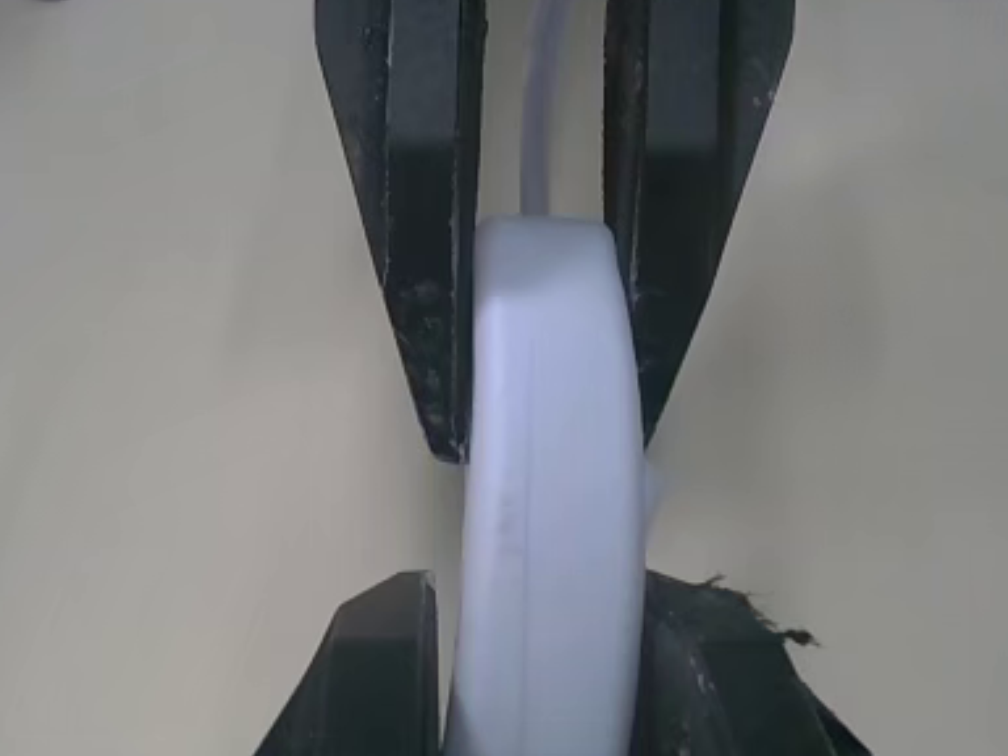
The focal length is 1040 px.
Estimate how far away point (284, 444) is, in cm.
18.5
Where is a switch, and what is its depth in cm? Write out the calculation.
Location: (531, 589)
Opposite edges: (463, 533), (643, 544)
Apparent size = sqrt((643 - 463)**2 + (544 - 533)**2) = 180 px
Real size ~ 1.4 cm
Depth = focal length * real size / apparent size = 1040 * 1.4 / 180 = 8.1 cm
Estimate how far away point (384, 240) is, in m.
0.089
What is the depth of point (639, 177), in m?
0.093
